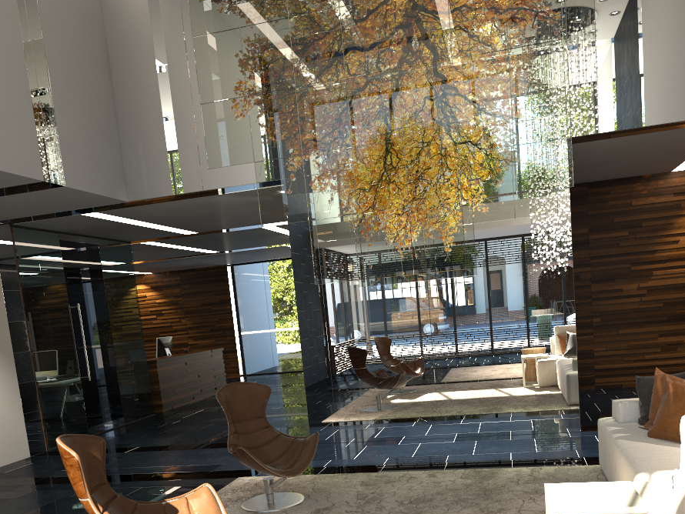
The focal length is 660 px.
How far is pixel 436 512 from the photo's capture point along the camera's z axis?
164 inches

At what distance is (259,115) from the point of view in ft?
20.7

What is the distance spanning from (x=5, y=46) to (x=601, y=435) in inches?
228

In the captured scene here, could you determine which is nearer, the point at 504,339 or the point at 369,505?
the point at 369,505

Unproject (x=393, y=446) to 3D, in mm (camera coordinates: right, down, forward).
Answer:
(516, 1887, 6460)

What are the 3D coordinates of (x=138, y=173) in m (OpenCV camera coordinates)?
(-2.20, -0.86, 7.62)

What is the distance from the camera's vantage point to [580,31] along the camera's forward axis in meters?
6.58

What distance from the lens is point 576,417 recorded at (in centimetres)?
634

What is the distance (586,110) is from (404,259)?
2.26 meters

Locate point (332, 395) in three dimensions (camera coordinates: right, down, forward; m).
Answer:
(-0.10, 1.46, 6.96)

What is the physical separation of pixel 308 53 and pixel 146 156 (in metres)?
2.37

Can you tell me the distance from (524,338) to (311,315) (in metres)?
2.21

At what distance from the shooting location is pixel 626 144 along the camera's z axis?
708 cm

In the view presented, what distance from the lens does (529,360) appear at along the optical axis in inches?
255

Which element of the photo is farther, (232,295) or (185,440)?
(232,295)

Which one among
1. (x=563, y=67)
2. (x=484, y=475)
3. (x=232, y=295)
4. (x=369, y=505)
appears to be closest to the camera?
(x=369, y=505)

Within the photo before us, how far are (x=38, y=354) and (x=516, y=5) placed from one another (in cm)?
660

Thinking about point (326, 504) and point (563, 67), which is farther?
point (563, 67)

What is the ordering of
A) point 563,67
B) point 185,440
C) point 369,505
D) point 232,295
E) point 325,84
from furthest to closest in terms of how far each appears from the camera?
1. point 232,295
2. point 185,440
3. point 325,84
4. point 563,67
5. point 369,505

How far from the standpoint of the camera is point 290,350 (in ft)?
54.6

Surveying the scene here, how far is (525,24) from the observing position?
580 cm

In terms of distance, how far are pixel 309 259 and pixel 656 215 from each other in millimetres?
4922

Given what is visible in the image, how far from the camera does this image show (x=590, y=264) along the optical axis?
9.16 metres
